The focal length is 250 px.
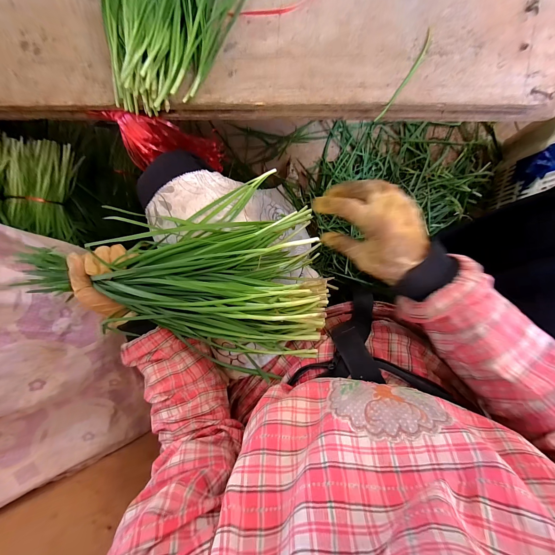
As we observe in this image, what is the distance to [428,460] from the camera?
0.624 ft

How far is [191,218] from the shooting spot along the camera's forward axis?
1.050 ft

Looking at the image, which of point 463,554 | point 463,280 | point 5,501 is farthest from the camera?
point 5,501

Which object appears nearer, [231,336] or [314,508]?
[314,508]

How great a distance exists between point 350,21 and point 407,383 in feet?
1.405

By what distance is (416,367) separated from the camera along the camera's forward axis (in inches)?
11.60

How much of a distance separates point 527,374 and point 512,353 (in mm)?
21

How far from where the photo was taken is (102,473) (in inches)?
20.49

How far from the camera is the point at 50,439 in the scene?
495mm

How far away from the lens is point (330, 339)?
1.047 feet

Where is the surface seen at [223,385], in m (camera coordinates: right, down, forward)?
(-0.080, 0.159, 0.369)

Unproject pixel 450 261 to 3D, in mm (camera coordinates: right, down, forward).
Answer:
(177, -16, 255)

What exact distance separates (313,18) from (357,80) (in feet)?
0.305

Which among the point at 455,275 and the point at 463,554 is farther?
the point at 455,275

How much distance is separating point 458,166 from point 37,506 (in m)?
1.127

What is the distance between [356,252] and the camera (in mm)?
270

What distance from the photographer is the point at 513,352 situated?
0.761 ft

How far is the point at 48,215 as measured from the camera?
1.597 ft

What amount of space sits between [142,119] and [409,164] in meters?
0.612

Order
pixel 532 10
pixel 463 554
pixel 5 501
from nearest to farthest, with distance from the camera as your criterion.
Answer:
1. pixel 463 554
2. pixel 532 10
3. pixel 5 501

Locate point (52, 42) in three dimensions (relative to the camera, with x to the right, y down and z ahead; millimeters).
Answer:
(-316, -330, 351)

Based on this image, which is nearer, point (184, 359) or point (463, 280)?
point (463, 280)

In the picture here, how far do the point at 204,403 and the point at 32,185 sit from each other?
0.518 m
